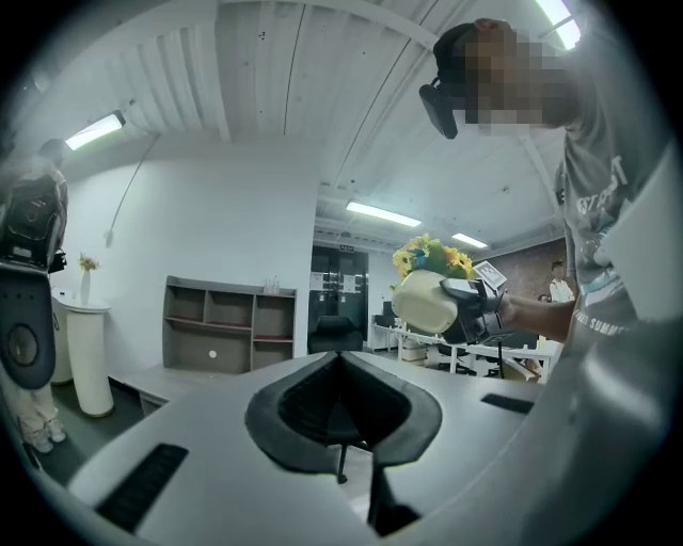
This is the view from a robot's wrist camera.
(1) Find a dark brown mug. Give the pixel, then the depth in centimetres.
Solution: not visible
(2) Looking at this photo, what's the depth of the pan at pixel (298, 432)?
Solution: not found
(3) Find a vase. Give the pixel, then the depth in centimetres.
Solution: (425, 302), 29.5 centimeters
